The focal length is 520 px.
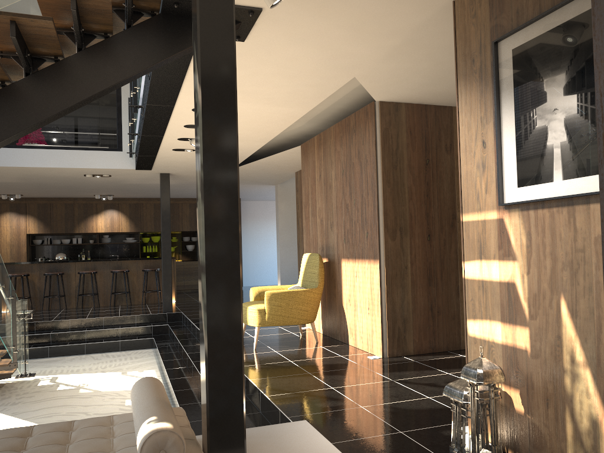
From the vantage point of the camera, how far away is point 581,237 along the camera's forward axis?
240cm

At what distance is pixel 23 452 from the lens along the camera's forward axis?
2.32m

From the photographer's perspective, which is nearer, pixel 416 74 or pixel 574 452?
pixel 574 452

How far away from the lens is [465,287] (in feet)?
10.6

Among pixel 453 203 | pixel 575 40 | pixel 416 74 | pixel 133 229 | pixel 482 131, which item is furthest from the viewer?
pixel 133 229

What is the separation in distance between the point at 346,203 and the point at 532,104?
3.64 metres

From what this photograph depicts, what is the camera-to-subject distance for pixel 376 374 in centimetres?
475

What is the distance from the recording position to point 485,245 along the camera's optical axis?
304 centimetres

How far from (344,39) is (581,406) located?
2815mm

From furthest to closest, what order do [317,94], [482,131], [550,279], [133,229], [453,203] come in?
[133,229]
[453,203]
[317,94]
[482,131]
[550,279]

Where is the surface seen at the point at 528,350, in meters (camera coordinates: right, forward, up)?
(1.18, 2.73, -0.61)

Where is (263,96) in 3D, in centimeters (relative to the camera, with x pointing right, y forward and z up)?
(-39, 522, 137)

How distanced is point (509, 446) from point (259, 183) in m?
9.80

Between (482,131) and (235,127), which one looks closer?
(235,127)

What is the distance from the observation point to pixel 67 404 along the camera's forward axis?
600 cm

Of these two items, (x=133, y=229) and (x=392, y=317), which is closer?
(x=392, y=317)

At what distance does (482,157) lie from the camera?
9.98ft

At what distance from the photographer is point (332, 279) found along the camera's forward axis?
6653 mm

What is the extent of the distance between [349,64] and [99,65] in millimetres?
2062

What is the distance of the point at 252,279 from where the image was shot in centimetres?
1655

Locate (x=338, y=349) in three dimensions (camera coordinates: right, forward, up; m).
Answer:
(0.41, 5.97, -1.32)

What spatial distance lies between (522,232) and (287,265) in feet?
32.4

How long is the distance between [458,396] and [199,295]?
150cm
